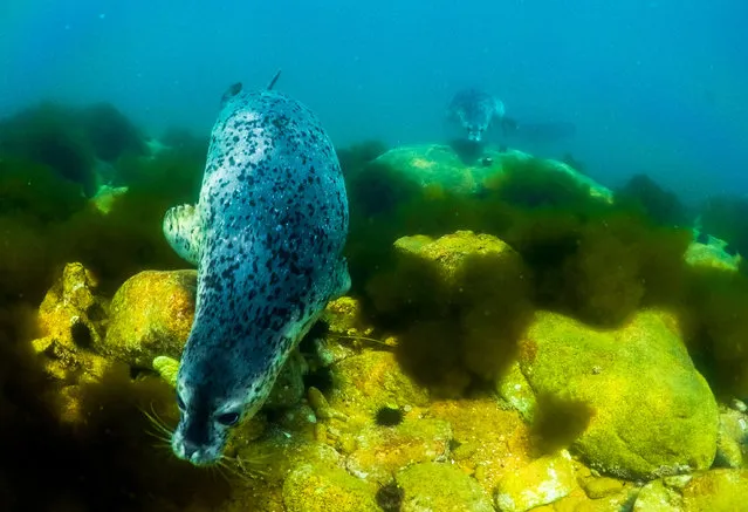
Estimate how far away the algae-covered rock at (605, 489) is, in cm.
407.4
